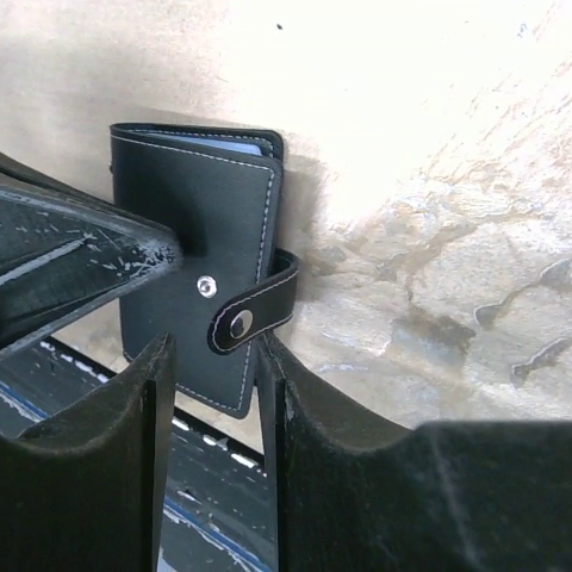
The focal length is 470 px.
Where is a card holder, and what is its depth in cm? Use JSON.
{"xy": [205, 181], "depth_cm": 16.4}
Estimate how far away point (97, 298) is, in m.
0.165
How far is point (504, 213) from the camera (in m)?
0.131
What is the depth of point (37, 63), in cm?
21.6
